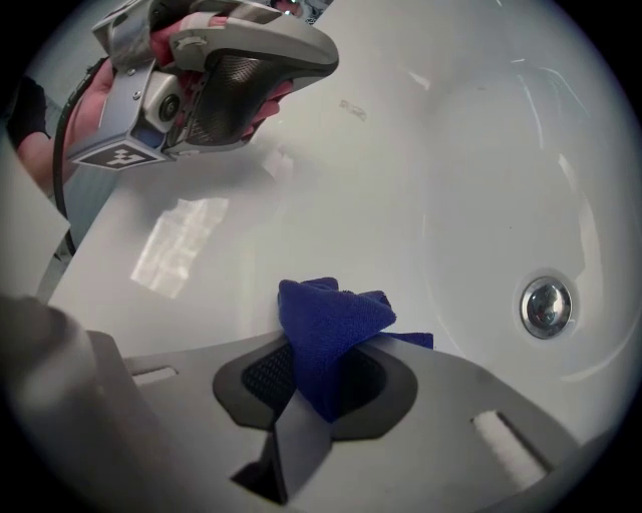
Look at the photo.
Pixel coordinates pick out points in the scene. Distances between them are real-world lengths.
(1) how far apart point 202,157 and point 350,124
Answer in a sentence.
Solution: The vector from point 202,157 to point 350,124 has a length of 9.9 inches.
(2) How far into the scene is point 202,157, counting from the camera? Tell me briefly.
Solution: The camera is separated from point 202,157 by 5.7 inches.
(3) Calculate the distance from point 226,180 to point 207,170. Answer in a sentence.
Solution: The segment joining point 226,180 and point 207,170 has a length of 1.2 inches.
(4) which of point 362,322 and point 207,170 does the camera see from farther away
Answer in a sentence.
Solution: In terms of distance to the camera, between point 362,322 and point 207,170 the larger belongs to point 207,170.
